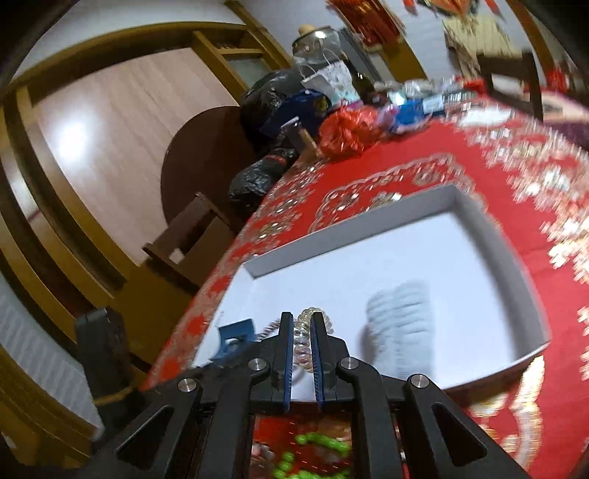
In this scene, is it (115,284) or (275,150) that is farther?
(275,150)

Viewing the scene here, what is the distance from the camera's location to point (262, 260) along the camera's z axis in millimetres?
356

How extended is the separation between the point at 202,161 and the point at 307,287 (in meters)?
1.138

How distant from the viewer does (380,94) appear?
0.661 m

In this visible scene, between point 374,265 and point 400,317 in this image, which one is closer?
point 400,317

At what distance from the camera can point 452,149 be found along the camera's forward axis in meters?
0.312

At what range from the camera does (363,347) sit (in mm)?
179

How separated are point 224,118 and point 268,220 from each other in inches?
44.35

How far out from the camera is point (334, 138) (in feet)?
1.944

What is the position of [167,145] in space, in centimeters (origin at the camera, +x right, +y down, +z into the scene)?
(-71.2, -64.4, 99.0)

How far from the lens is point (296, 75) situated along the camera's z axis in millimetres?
1070

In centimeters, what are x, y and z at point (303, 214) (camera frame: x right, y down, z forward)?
(1.6, -9.7, 46.1)

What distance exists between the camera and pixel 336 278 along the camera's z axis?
0.264m

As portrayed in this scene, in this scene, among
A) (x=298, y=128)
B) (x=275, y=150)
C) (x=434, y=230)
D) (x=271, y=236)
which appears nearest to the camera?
(x=434, y=230)

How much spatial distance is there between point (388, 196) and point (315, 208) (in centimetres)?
16.5

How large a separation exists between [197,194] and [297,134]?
530 millimetres

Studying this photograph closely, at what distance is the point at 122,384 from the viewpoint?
0.313ft

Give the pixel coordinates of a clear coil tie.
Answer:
(307, 337)
